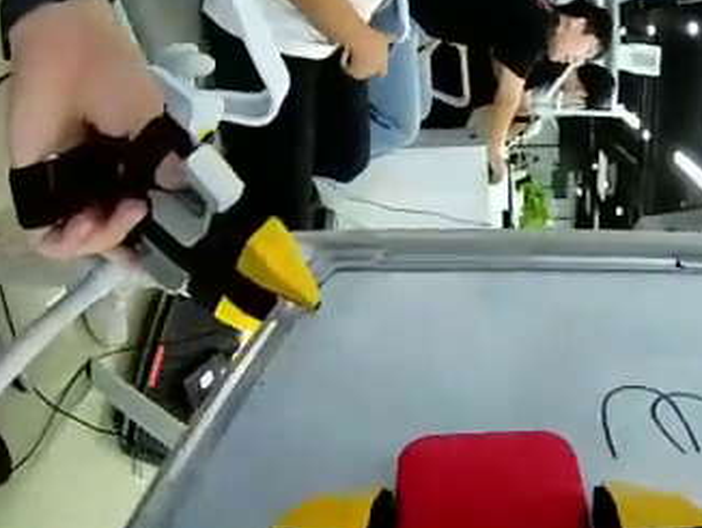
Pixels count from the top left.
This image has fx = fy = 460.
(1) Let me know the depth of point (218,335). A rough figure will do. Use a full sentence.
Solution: Along the camera's viewing axis, point (218,335) is 119 centimeters out.
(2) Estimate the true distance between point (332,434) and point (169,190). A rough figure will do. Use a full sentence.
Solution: Point (332,434) and point (169,190) sit about 14 centimeters from each other.
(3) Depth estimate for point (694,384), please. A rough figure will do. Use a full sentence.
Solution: From the viewpoint of this photo, point (694,384) is 13 centimeters away.
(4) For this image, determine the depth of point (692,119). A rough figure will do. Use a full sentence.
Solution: In this image, the depth of point (692,119) is roughly 316 centimeters.
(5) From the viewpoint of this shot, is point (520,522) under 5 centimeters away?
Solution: nope
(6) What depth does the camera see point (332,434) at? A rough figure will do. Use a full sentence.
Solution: Seen from the camera, point (332,434) lies at a depth of 16 centimeters.
